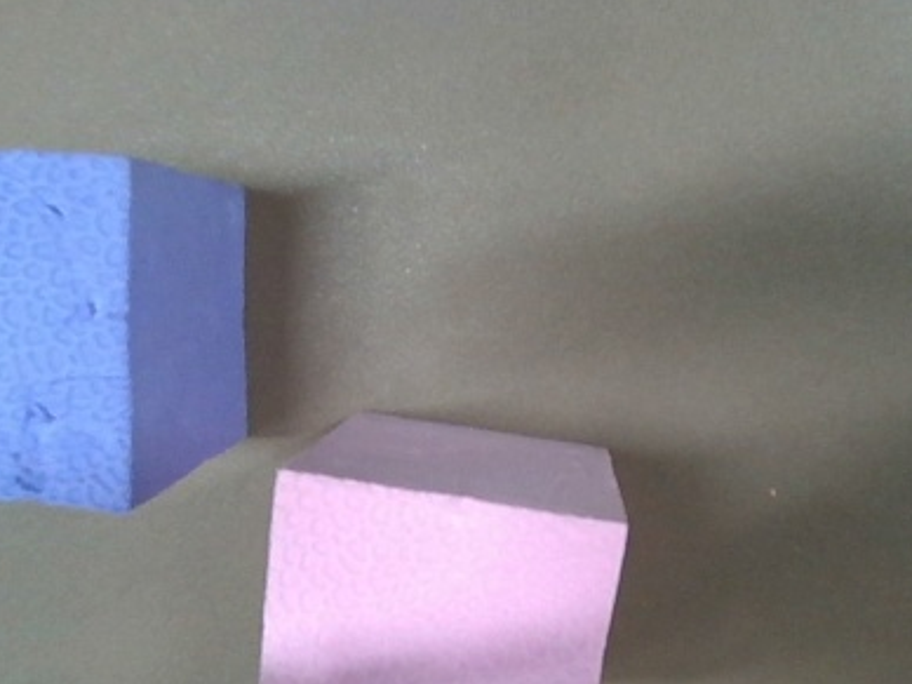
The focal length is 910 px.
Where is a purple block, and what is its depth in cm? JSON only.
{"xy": [17, 325], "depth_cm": 15.4}
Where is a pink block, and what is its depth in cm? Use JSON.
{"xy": [440, 621], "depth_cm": 15.6}
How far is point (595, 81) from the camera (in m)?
0.196
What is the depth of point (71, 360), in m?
0.155
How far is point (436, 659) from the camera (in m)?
0.157
